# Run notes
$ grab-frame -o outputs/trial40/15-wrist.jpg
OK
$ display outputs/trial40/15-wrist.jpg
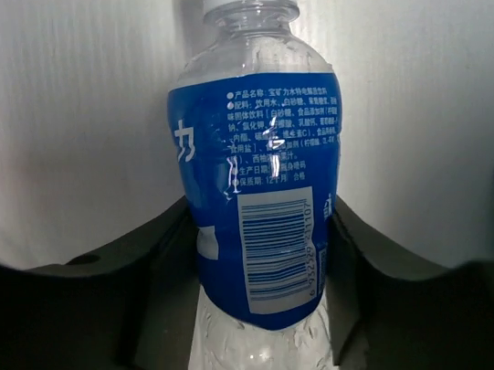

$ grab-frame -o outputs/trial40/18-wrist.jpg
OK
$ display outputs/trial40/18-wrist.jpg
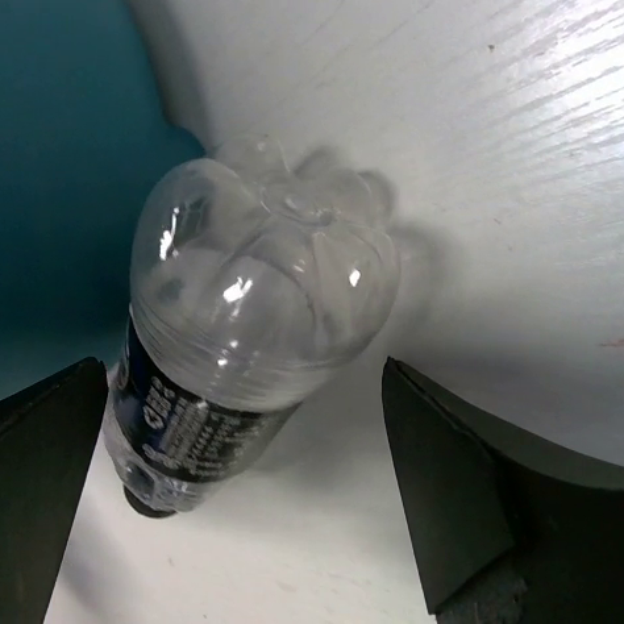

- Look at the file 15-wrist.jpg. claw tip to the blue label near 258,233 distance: 51 millimetres
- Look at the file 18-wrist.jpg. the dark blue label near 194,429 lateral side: Left
